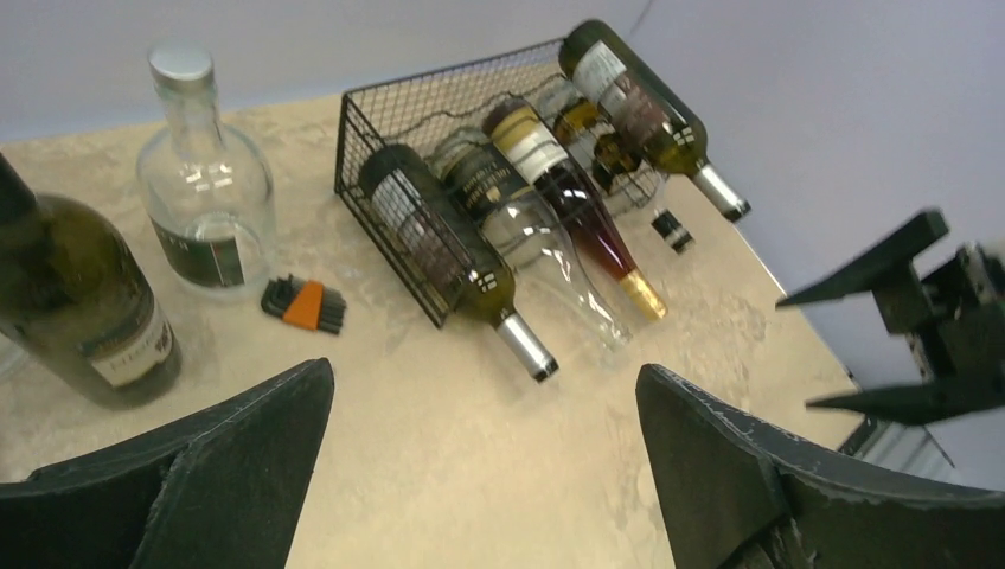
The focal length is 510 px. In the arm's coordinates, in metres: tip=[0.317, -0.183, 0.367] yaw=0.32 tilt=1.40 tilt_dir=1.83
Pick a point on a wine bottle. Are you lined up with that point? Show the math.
Wine bottle: at (462, 266)
Going straight down, the gripper lands at: (361, 522)
Offset right in the picture: about 0.057 m
Offset up in the picture: about 0.221 m
Picture right, in the arm's axes = (cos(yaw), sin(yaw)) = (cos(0.32), sin(0.32)) = (0.949, 0.315)
Picture up, in the arm's axes = (-sin(yaw), cos(yaw)) = (-0.315, 0.949)
Move = offset right * picture right + offset up * picture up = 0.057 * (0.949, 0.315) + 0.221 * (-0.315, 0.949) = (-0.016, 0.228) m
Target = tip + move = (0.317, -0.183) + (-0.016, 0.228) = (0.301, 0.045) m
Distance to move = sqrt((-0.016)^2 + 0.228^2) = 0.229 m
Lined up (within 0.02 m)? 0.229 >= 0.02, so no
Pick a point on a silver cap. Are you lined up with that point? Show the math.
Silver cap: at (179, 58)
Going straight down, the gripper lands at: (361, 522)
Offset right in the picture: about -0.160 m
Offset up in the picture: about 0.212 m
Picture right, in the arm's axes = (cos(yaw), sin(yaw)) = (cos(0.32), sin(0.32)) = (0.949, 0.315)
Picture up, in the arm's axes = (-sin(yaw), cos(yaw)) = (-0.315, 0.949)
Move = offset right * picture right + offset up * picture up = -0.160 * (0.949, 0.315) + 0.212 * (-0.315, 0.949) = (-0.219, 0.151) m
Target = tip + move = (0.317, -0.183) + (-0.219, 0.151) = (0.098, -0.032) m
Distance to move = sqrt((-0.219)^2 + 0.151^2) = 0.266 m
Lined up (within 0.02 m)? 0.266 >= 0.02, so no
